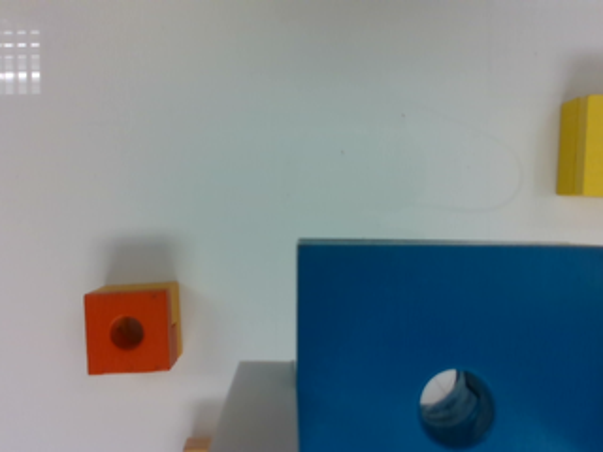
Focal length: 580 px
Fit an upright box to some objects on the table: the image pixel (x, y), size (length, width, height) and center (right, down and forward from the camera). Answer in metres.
orange block with hole: [130, 328], [0.042, 0.041, 0.030], [-0.083, 0.050, 0.297] m
yellow block: [172, 287], [0.054, 0.029, 0.016], [-0.076, 0.040, 0.303] m

